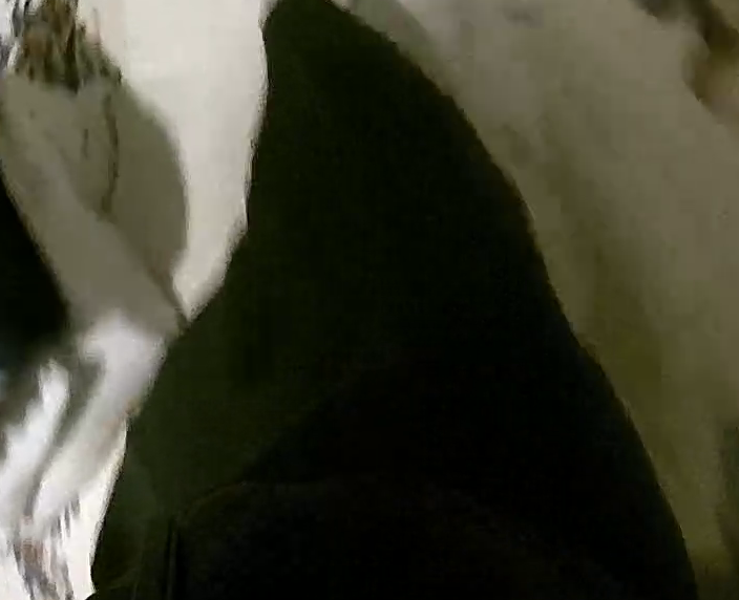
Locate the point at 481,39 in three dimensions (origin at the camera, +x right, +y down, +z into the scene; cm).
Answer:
(3.9, -8.2, 19.2)

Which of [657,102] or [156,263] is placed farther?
[156,263]

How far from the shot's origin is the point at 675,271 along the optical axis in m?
0.17

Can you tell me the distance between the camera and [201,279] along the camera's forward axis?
28.4cm

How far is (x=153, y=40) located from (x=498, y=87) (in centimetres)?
18.2

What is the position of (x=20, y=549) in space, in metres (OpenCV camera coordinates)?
(-0.289, 0.211, 0.456)

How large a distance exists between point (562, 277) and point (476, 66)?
0.229 ft

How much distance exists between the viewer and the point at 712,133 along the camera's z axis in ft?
0.51

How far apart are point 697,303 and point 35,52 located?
0.39 metres

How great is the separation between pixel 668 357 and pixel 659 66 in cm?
8.0

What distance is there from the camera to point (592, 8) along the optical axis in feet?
0.55

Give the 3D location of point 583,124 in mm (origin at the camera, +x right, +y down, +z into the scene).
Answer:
(64, -51, 177)

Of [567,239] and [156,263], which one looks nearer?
[567,239]

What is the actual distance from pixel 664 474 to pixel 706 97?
0.343 ft

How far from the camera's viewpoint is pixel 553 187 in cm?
18.6

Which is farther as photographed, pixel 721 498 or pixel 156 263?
pixel 156 263

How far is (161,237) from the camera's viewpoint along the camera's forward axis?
0.977 feet

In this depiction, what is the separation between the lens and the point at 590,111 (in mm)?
175

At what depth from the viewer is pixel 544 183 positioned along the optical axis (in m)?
0.19

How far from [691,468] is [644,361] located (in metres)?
0.03

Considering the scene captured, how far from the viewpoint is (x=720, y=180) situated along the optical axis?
6.11 inches
